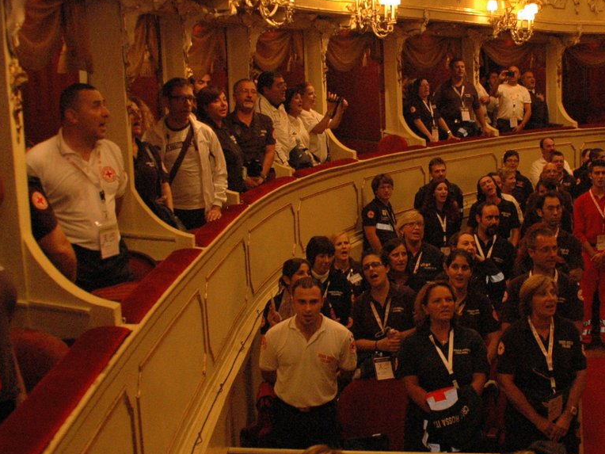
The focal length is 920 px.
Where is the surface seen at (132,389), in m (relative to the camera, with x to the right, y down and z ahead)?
(-0.61, 0.60, 3.48)

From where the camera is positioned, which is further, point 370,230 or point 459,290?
point 370,230

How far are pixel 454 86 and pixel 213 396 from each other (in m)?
9.33

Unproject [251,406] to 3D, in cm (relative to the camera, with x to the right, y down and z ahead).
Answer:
(-35, 126, 656)

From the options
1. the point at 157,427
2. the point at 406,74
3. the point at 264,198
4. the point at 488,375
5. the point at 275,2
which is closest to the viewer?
the point at 157,427

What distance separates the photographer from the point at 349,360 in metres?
5.34

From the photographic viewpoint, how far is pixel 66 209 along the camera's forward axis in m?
4.53

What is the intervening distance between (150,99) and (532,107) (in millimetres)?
7927

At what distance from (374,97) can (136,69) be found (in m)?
7.22

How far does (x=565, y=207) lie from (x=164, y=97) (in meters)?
4.58

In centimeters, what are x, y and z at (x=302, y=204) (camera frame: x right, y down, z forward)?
(1, -20, 828)

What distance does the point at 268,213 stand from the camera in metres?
7.24

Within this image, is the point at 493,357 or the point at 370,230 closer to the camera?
the point at 493,357

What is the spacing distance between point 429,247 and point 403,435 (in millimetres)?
1797

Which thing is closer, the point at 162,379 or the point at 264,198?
the point at 162,379

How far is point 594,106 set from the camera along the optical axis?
19.5m

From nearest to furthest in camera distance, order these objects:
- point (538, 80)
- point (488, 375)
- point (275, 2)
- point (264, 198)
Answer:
1. point (488, 375)
2. point (264, 198)
3. point (275, 2)
4. point (538, 80)

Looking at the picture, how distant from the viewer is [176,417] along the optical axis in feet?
14.1

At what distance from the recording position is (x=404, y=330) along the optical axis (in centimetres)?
592

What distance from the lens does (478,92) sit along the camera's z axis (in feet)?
48.2

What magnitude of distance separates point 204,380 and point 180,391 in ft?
2.09

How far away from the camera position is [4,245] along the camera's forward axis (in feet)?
13.0

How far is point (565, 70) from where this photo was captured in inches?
759
